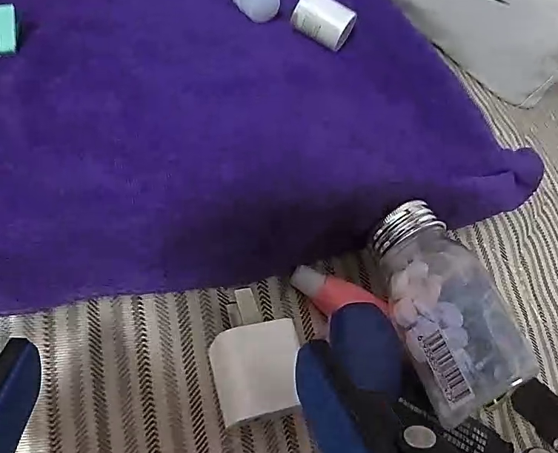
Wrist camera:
Query: Guess how far the surface at [173, 84] is from the lens. In cm, please. Number only.
Result: 21.0
Query: What's the depth to the purple towel located at [146, 160], in cm? Number only.
Result: 18.1
Query: Tell me which of the surface at [74, 156] and the surface at [95, 245] is more distant from the lens.
Result: surface at [74, 156]
Query: From where this photo was taken, how far away is the surface at [149, 402], in cm? Number only.
Result: 13.8
Query: Looking at this photo, what's the depth of the surface at [252, 105], in cm? Number only.
Result: 21.8
Query: For the surface at [88, 125] and the surface at [147, 289], which is farther from the camera?
Result: surface at [88, 125]
